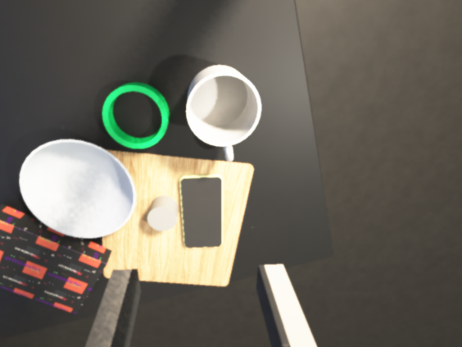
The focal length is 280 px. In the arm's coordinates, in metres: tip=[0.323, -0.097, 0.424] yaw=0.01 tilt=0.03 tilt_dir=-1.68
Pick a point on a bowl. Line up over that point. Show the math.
Bowl: pixel (77, 189)
Spot straight below the gripper: (194, 100)
Error right in the image: about -0.198 m
Error up in the image: about -0.141 m
Image right, in the arm's axes = (cos(yaw), sin(yaw)) = (cos(0.01), sin(0.01)) = (1.000, 0.010)
Image up, in the arm's axes = (-sin(yaw), cos(yaw)) = (-0.010, 1.000)
Move = error right * image right + error up * image up = -0.198 * (1.000, 0.010) + (-0.141) * (-0.010, 1.000) = (-0.197, -0.143) m
Goal = tip + move = (0.323, -0.097) + (-0.197, -0.143) = (0.126, -0.240) m
Length of the move = sqrt((-0.197)^2 + (-0.143)^2) = 0.243 m
Lined up to begin with (within 0.02 m)? 0.243 >= 0.02, so no
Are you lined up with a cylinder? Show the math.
Cylinder: pixel (163, 213)
Spot straight below the gripper: (194, 100)
Error right in the image: about -0.056 m
Error up in the image: about -0.173 m
Image right, in the arm's axes = (cos(yaw), sin(yaw)) = (cos(0.01), sin(0.01)) = (1.000, 0.010)
Image up, in the arm's axes = (-sin(yaw), cos(yaw)) = (-0.010, 1.000)
Move = error right * image right + error up * image up = -0.056 * (1.000, 0.010) + (-0.173) * (-0.010, 1.000) = (-0.054, -0.174) m
Goal = tip + move = (0.323, -0.097) + (-0.054, -0.174) = (0.269, -0.271) m
Length of the move = sqrt((-0.054)^2 + (-0.174)^2) = 0.182 m
Lined up (within 0.02 m)? 0.182 >= 0.02, so no
